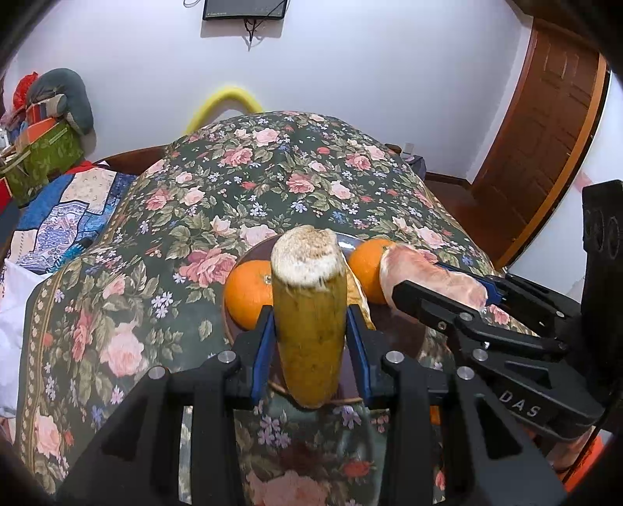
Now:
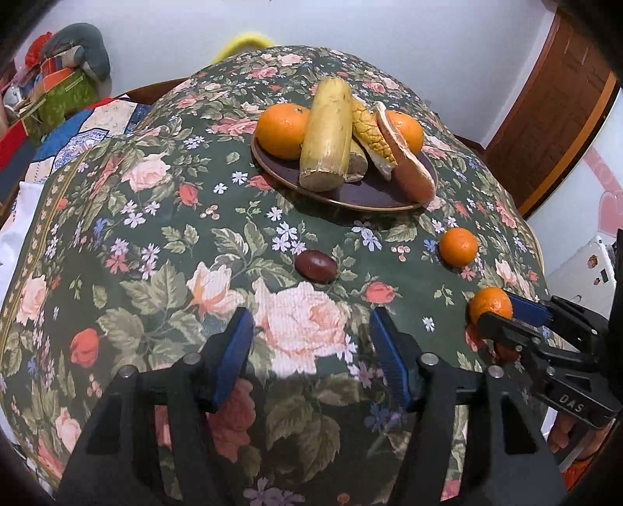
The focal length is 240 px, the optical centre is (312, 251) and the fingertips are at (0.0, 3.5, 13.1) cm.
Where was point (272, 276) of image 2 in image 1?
[261, 469]
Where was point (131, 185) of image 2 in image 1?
[111, 368]
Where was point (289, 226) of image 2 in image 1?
[271, 418]
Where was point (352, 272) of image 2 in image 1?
[332, 453]
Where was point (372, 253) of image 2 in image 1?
[351, 430]
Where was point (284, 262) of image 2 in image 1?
[271, 455]
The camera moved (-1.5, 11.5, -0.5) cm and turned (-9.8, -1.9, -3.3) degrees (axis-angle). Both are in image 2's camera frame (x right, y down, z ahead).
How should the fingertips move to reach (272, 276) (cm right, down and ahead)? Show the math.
Match in image 1: (261, 469)
Lens distortion: too large to triangulate
Depth ~ 14.5 cm
Right of the camera = (x - centre x) * depth / focal length = (272 - 312) * 14.5 / 240 = -2.4 cm
Down from the camera = (y - centre y) * depth / focal length = (276 - 251) * 14.5 / 240 = 1.5 cm
From the fingertips = (right, down, depth) - fingertips = (-2.4, 1.5, 14.5) - (0.0, 3.5, 13.1) = (-2.4, -2.0, 1.4) cm
If I closed now, would that point be between the fingertips? no
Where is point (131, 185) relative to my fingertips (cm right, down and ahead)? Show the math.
Match in image 1: (111, 368)
Lens distortion: too large to triangulate
Depth ~ 14.8 cm
Right of the camera ~ -14.7 cm
Down from the camera ~ -5.4 cm
From the fingertips = (right, down, depth) - fingertips = (-14.7, -5.4, 14.8) - (0.0, 3.5, 13.1) = (-14.7, -8.9, 1.7) cm
If I closed now, would that point be between the fingertips? no
